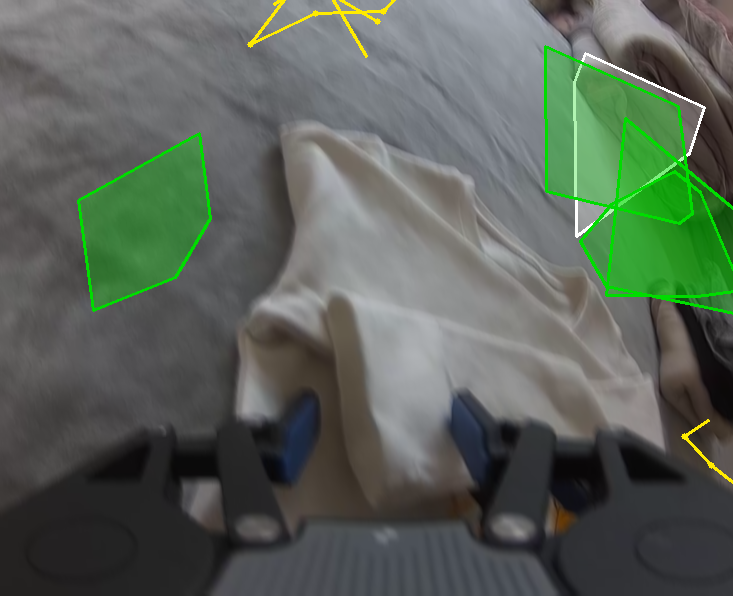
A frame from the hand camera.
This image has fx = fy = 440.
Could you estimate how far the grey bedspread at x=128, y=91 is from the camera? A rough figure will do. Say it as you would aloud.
seven inches

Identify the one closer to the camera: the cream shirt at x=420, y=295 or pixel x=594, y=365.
the cream shirt at x=420, y=295

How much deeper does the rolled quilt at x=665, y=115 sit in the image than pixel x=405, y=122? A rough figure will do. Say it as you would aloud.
eighteen inches

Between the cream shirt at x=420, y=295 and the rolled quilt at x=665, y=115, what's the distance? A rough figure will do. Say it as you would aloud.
thirty-seven inches

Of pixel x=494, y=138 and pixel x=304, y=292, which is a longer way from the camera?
pixel x=494, y=138

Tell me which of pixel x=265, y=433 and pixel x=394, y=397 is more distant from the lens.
pixel x=394, y=397

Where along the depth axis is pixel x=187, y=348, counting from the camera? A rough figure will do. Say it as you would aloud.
six inches

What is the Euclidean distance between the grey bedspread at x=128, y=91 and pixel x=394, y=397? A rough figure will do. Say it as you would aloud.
seven inches

